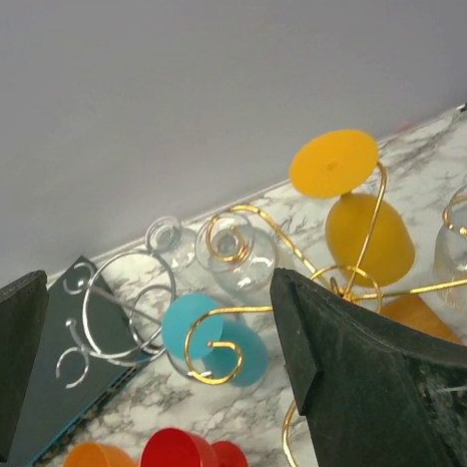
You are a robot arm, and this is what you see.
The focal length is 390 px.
[request] Estimate the camera's range to the red cup at [171, 447].
[reply] Roughly 18.7 in
